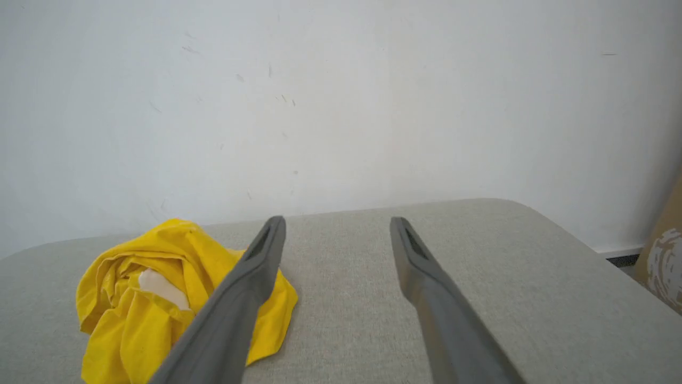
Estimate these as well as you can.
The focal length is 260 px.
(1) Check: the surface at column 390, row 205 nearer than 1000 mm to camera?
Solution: yes
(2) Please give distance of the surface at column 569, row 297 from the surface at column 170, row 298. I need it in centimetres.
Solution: Just about 38.3 cm.
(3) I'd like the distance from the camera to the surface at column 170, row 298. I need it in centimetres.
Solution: Its depth is about 21.7 cm.
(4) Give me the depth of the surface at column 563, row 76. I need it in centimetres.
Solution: It's 50.4 cm away.
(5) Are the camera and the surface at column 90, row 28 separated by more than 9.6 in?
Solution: yes
